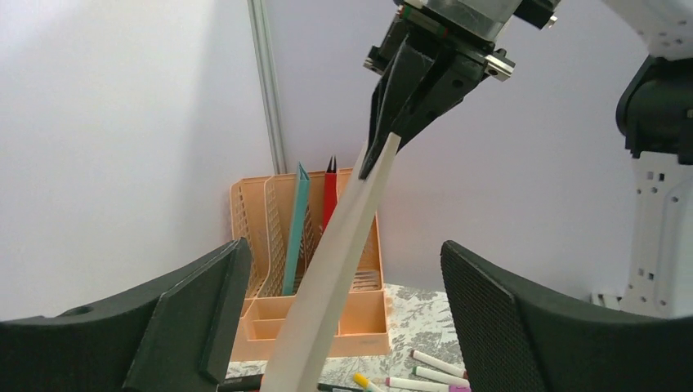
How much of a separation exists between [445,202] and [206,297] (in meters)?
0.75

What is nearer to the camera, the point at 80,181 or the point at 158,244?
the point at 80,181

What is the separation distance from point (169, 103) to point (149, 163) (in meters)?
0.13

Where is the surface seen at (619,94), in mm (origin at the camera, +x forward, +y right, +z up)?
(613, 480, 186)

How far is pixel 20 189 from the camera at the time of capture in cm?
49.5

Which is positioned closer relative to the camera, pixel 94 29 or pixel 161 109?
pixel 94 29

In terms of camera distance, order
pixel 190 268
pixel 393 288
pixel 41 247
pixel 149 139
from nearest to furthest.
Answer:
pixel 190 268 < pixel 41 247 < pixel 149 139 < pixel 393 288

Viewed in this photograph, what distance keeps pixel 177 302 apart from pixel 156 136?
683 mm

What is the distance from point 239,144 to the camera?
85.7 centimetres

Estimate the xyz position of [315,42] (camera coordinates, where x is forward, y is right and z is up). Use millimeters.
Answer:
(848, -80, 382)

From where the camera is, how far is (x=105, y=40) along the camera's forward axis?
58.4 cm

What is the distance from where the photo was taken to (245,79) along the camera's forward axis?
0.87 m

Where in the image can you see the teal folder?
[296,224]

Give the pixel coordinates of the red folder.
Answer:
(328,200)

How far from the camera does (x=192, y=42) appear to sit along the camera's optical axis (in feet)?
2.39

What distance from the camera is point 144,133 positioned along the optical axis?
2.124ft

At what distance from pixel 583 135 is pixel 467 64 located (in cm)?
57.9

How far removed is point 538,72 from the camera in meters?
0.66

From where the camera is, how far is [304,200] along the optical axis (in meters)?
0.63
